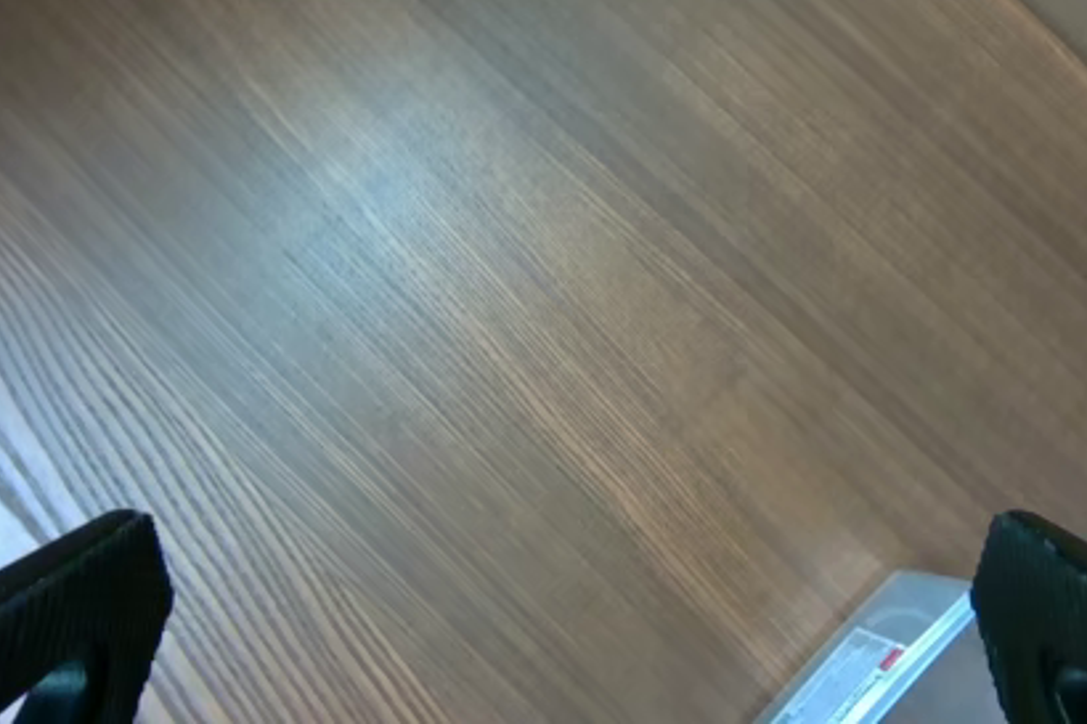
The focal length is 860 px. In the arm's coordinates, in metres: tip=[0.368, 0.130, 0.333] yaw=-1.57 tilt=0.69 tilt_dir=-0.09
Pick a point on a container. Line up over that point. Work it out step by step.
Container: pixel (884, 659)
Going straight down, the gripper lands at: (519, 471)
Error right in the picture ≈ 0.155 m
Error up in the picture ≈ -0.074 m
Picture right, in the arm's axes = (cos(yaw), sin(yaw)) = (cos(-1.57), sin(-1.57)) = (0.001, -1.000)
Picture up, in the arm's axes = (-sin(yaw), cos(yaw)) = (1.000, 0.001)
Move = error right × picture right + error up × picture up = 0.155 × (0.001, -1.000) + (-0.074) × (1.000, 0.001) = (-0.074, -0.155) m
New position = tip + move = (0.368, 0.130) + (-0.074, -0.155) = (0.294, -0.025) m
Distance to move = √((-0.074)² + (-0.155)²) = 0.172 m
Lined up to begin with (within 0.02 m)? 0.172 ≥ 0.02, so no
